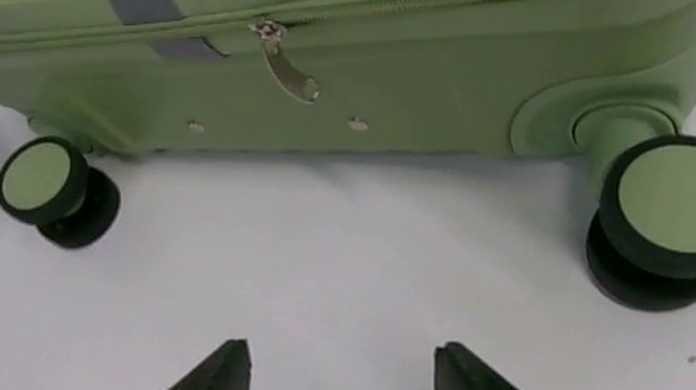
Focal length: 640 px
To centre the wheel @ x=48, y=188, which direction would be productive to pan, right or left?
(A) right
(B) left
B
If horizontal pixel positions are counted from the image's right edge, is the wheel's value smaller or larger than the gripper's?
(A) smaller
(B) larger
B
